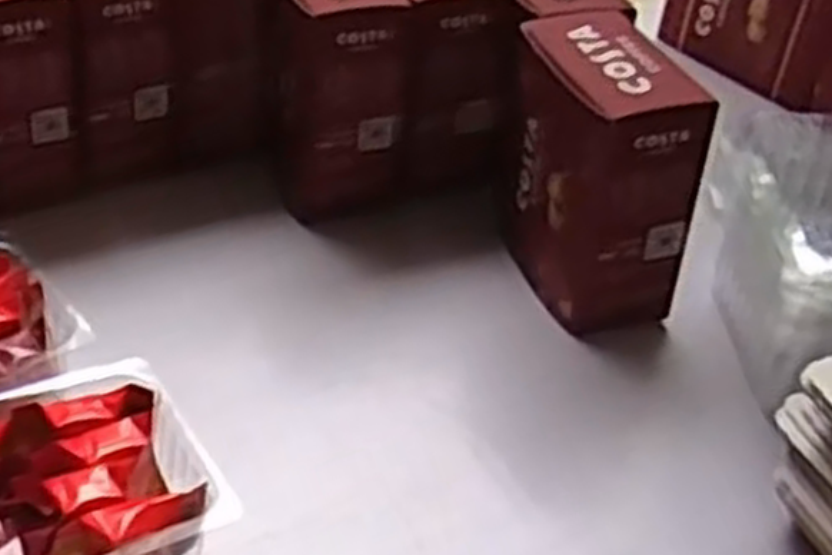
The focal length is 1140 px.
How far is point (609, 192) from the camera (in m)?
0.52
